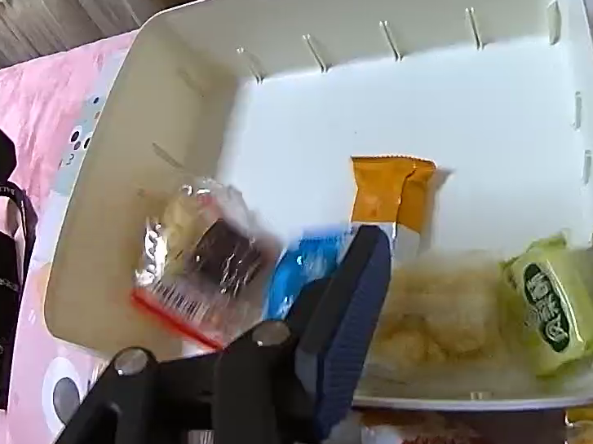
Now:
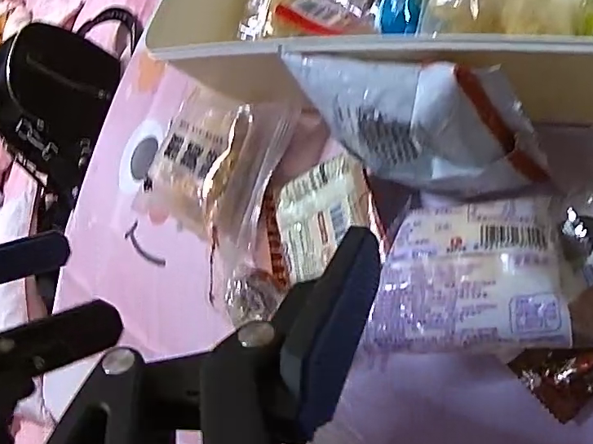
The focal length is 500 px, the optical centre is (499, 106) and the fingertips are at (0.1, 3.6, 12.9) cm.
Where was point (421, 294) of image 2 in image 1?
out of view
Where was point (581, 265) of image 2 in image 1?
out of view
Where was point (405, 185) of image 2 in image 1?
out of view
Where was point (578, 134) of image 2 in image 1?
[518, 416]
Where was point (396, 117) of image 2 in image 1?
out of view
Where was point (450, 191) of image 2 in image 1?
out of view
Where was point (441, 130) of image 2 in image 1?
out of view
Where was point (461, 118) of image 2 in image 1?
out of view
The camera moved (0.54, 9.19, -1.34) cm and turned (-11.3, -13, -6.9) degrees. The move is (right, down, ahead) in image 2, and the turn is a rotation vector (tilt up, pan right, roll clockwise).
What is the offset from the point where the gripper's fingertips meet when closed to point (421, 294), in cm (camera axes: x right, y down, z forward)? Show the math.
Match in image 1: out of view, so can't triangulate
Depth by eye ≈ 18.5 cm
Right of the camera ≈ -3.1 cm
Down from the camera ≈ 7.4 cm
From the fingertips = (right, down, depth) − fingertips = (-3.1, 7.4, 18.5) − (0.1, 3.6, 12.9) = (-3.2, 3.8, 5.6) cm
Between the fingers? no
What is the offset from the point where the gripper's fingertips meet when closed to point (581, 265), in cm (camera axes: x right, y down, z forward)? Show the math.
Match in image 1: out of view, so can't triangulate
Depth by eye ≈ 20.5 cm
Right of the camera ≈ 3.6 cm
Down from the camera ≈ 6.8 cm
From the fingertips = (right, down, depth) − fingertips = (3.6, 6.8, 20.5) − (0.1, 3.6, 12.9) = (3.5, 3.2, 7.6) cm
Between the fingers? no
